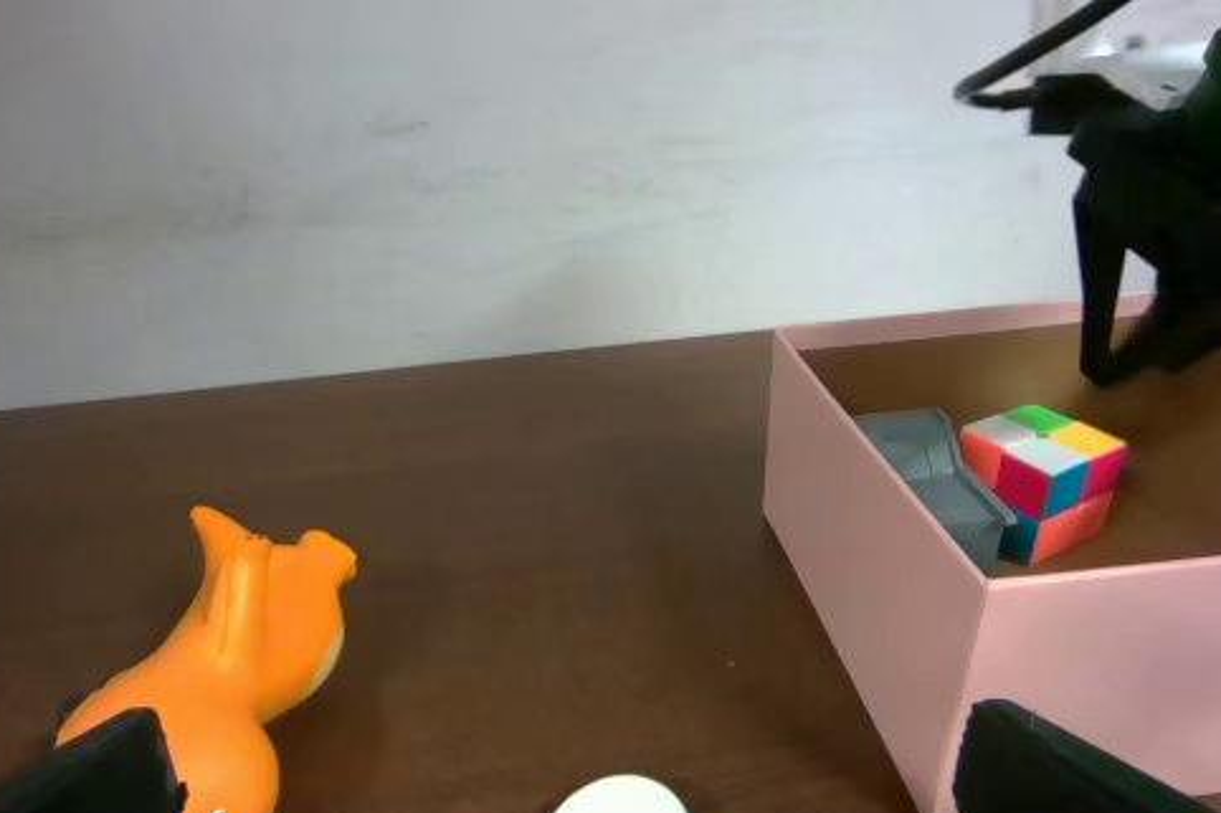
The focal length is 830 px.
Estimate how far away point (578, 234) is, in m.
0.586
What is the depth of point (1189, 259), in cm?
26.0
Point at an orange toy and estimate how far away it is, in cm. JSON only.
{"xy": [244, 659], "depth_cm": 27.8}
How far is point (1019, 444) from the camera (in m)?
0.354
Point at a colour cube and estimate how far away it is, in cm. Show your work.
Position in the image: (1042, 457)
Endpoints: (1026, 407), (1081, 541)
Span in pixels = √((1081 - 1026)² + (541 - 407)²) = 145 px
Actual span ≈ 6.6 cm
Depth = focal length · actual span / span in pixels = 830 · 6.6 / 145 = 37.8 cm
